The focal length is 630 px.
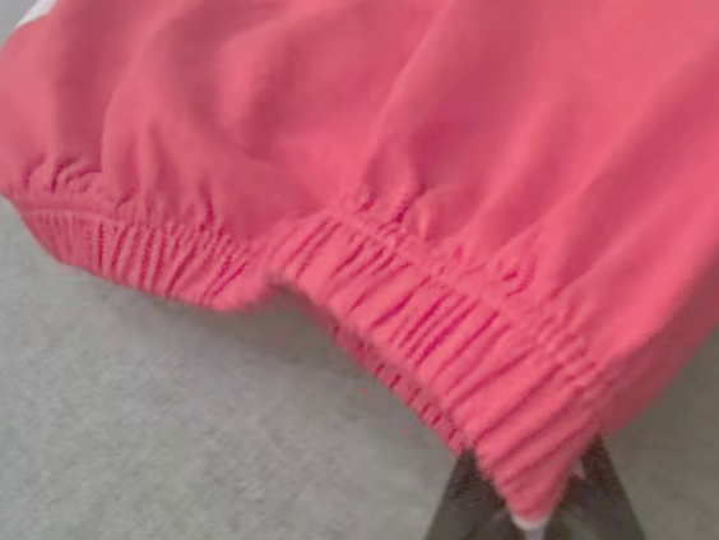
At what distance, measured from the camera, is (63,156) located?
17.1 cm

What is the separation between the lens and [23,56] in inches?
7.59

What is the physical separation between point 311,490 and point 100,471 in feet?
0.173

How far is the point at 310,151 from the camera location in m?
0.152

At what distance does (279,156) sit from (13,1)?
251mm

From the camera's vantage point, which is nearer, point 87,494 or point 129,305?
point 87,494

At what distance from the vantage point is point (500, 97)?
0.138m

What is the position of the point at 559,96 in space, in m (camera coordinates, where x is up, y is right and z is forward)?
(0.039, 0.043, 0.134)

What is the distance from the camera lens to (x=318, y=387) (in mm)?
161

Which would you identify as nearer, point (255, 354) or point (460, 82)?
point (460, 82)

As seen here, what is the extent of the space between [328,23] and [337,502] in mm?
118

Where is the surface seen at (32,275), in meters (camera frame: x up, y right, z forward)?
(-0.002, -0.093, 0.210)

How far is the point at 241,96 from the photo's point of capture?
16.0 cm

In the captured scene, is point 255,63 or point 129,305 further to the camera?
point 129,305

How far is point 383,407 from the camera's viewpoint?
0.503 feet

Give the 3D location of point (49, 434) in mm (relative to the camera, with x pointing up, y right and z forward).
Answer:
(-41, -75, 176)

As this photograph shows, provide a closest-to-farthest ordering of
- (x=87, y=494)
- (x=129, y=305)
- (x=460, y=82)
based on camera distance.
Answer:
(x=460, y=82)
(x=87, y=494)
(x=129, y=305)

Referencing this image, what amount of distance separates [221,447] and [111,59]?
10.7cm

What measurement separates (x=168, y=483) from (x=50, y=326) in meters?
0.064

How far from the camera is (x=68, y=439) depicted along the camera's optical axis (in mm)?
173

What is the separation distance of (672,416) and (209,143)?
0.123 meters

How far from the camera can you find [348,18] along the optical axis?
171 mm

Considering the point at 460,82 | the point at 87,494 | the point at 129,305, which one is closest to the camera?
the point at 460,82
